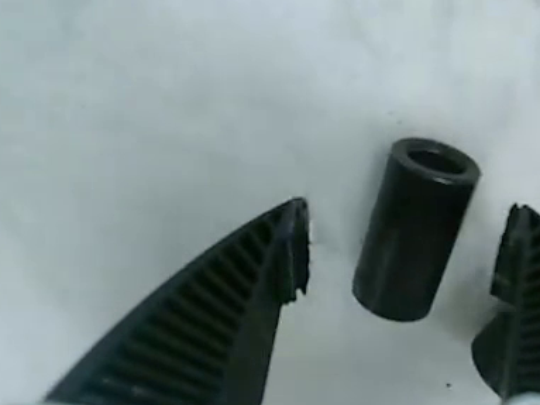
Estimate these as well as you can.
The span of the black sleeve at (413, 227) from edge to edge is 2.0 centimeters.
